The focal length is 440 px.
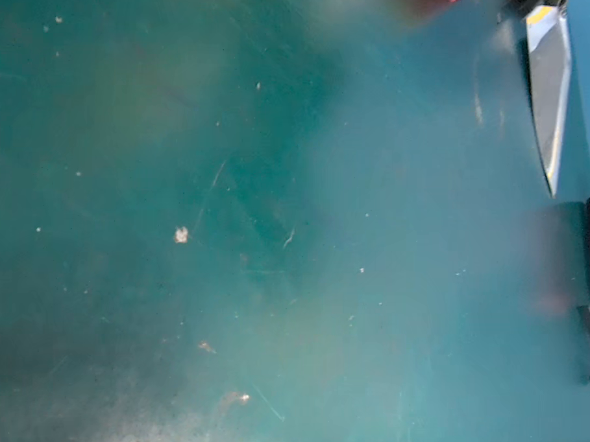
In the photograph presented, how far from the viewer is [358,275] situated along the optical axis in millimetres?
232

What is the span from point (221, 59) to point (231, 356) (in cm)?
11.1

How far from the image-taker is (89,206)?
128 millimetres

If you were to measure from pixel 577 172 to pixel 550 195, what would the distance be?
0.377ft

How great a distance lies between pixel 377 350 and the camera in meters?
0.23

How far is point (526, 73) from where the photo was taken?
492 millimetres

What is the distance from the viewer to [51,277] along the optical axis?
114 mm

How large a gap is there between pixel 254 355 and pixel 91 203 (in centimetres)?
8.2

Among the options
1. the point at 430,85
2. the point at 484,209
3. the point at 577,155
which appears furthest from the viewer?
the point at 577,155

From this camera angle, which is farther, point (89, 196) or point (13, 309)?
point (89, 196)

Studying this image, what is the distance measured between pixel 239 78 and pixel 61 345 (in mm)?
127

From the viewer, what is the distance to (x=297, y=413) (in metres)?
0.18

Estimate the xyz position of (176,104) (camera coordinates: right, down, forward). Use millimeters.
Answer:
(-45, -39, 165)

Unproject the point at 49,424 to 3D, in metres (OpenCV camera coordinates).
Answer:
(-0.068, 0.053, 0.103)

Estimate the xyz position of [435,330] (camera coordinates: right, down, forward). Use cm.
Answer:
(8.0, 6.4, 28.1)

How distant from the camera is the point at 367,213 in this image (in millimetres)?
249

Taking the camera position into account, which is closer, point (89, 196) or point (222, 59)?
point (89, 196)

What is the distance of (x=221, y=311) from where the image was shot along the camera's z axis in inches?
6.29

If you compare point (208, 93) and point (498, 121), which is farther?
point (498, 121)

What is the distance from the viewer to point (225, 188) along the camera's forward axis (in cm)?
17.5

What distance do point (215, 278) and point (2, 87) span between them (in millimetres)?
89

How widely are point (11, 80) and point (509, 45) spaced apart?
0.44 metres

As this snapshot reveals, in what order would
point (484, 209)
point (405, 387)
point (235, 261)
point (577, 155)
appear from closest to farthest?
point (235, 261)
point (405, 387)
point (484, 209)
point (577, 155)
